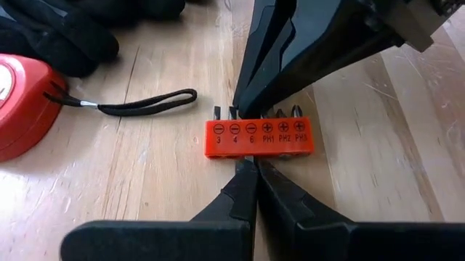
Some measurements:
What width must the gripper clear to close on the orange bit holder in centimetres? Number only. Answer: 1.8
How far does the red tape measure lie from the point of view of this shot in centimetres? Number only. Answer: 11.2
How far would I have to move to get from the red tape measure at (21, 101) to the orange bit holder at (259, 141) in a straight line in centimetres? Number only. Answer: 11.5
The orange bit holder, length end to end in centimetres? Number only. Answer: 4.9
